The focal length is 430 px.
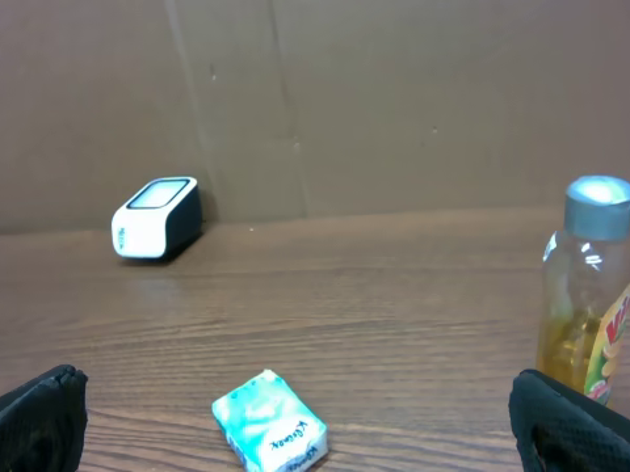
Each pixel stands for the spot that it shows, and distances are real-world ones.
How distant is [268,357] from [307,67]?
1.233ft

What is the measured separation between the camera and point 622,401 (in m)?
0.289

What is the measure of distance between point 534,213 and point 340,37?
13.29 inches

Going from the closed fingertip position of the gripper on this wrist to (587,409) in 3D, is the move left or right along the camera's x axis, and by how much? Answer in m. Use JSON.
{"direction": "right", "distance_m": 0.049}

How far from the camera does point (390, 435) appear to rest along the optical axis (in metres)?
0.291

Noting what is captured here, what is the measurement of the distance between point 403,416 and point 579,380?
11.5 centimetres

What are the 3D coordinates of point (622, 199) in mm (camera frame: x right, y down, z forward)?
(154, -18, 214)

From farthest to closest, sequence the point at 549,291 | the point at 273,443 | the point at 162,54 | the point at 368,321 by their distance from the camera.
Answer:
the point at 162,54 > the point at 368,321 > the point at 273,443 > the point at 549,291

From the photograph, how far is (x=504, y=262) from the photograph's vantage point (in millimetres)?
463

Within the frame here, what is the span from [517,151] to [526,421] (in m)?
0.535

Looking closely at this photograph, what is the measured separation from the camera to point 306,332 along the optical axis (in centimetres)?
40.4

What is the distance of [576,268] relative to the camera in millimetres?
226

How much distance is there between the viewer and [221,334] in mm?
418

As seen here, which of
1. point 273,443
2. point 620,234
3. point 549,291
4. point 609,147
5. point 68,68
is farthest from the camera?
point 68,68

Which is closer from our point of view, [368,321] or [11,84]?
[368,321]

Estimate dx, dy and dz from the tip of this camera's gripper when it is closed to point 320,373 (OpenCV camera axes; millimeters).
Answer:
(7, 79, 258)

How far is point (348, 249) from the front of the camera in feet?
1.768

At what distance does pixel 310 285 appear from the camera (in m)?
0.477

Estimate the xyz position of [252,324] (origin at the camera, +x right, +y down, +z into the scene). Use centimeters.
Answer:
(-6.3, 8.9, 42.6)

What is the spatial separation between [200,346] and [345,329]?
0.140 meters

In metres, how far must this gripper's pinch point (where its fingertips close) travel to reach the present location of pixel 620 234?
0.204

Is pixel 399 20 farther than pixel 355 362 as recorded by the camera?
Yes

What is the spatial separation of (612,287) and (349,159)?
0.417 m

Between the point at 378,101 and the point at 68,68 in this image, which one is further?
the point at 68,68

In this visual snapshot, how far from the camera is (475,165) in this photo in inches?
22.56

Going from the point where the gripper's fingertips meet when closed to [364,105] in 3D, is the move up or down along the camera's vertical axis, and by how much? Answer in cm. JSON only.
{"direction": "up", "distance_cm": 20.8}

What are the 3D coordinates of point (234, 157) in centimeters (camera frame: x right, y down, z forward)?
(-12.1, -11.7, 63.7)
